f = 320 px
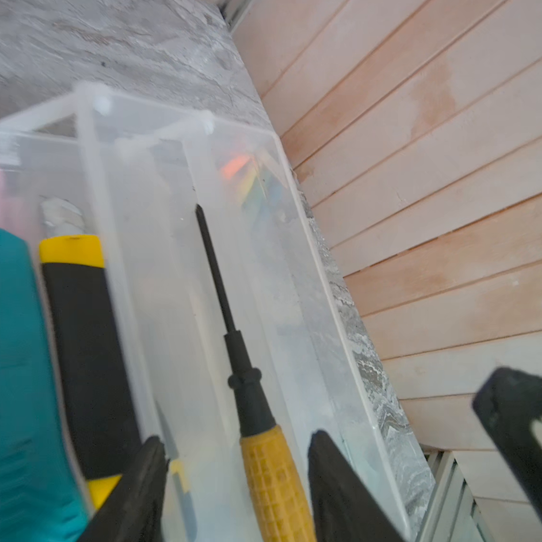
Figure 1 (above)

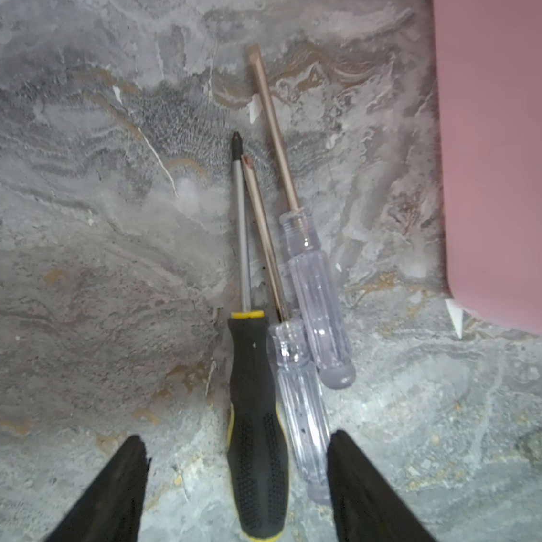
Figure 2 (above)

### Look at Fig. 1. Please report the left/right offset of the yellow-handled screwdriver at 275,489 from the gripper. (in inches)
right: 0.7 in

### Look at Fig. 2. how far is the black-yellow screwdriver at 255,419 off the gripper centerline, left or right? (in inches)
right: 0.3 in

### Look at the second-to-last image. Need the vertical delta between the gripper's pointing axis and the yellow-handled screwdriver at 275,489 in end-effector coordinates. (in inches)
down: 1.7 in

